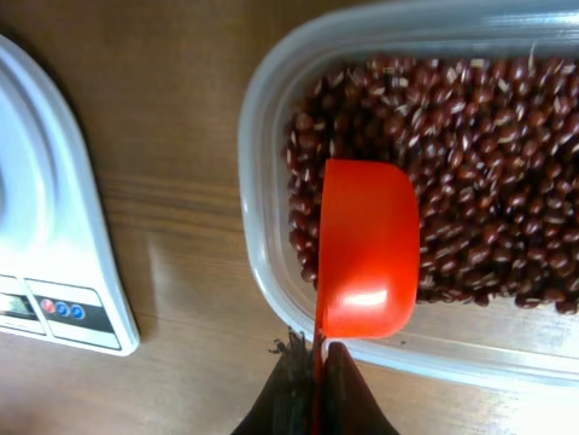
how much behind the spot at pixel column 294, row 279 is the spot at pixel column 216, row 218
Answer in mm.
88 mm.
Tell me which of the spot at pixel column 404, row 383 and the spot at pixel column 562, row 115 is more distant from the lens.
The spot at pixel column 404, row 383.
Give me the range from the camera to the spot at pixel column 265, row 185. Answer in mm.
137 mm.
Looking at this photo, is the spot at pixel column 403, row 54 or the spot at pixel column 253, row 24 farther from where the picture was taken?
The spot at pixel column 253, row 24.
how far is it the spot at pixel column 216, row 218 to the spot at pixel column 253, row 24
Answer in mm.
108 mm.
